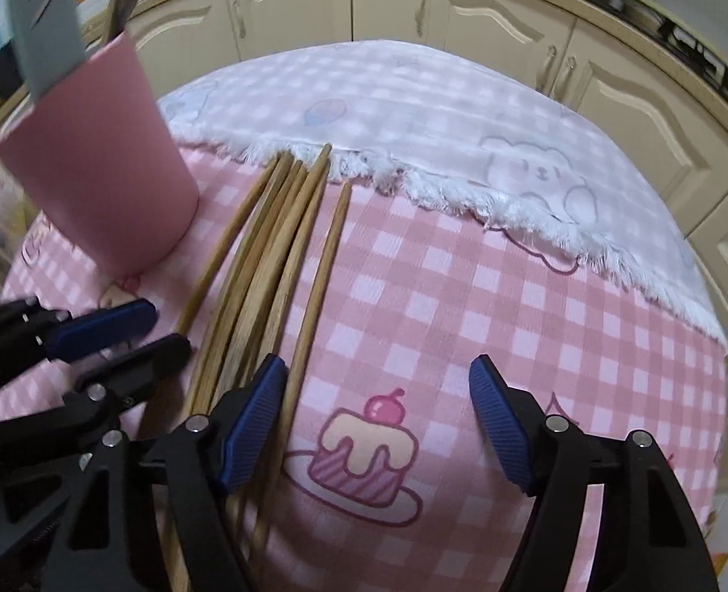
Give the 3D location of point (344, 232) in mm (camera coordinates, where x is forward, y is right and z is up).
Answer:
(149, -9, 30)

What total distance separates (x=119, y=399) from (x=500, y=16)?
817 millimetres

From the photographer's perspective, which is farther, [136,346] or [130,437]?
[136,346]

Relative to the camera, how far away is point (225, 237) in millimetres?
149

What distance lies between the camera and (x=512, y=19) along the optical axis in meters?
0.424

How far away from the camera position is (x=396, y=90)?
0.201 metres

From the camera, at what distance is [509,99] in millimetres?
199

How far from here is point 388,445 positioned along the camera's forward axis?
0.110m

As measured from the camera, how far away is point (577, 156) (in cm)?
17.1

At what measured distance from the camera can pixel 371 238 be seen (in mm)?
147

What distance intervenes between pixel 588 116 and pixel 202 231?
671 mm

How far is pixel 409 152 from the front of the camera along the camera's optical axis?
167 mm

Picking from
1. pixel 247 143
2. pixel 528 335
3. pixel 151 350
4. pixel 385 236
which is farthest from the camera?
pixel 247 143

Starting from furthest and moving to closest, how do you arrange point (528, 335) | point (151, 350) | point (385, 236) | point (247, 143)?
point (247, 143), point (385, 236), point (528, 335), point (151, 350)

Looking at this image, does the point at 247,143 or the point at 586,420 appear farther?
the point at 247,143

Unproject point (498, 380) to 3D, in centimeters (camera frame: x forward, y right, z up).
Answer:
(9.5, 4.3, -2.8)

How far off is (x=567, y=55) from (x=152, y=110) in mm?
671

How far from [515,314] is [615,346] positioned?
0.195ft

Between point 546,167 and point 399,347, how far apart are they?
0.143 m

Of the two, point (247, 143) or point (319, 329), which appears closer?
point (319, 329)

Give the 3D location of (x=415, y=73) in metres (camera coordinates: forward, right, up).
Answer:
(0.213, 0.041, 0.181)

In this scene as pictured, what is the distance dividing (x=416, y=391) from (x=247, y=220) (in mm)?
117

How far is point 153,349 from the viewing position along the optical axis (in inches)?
4.08
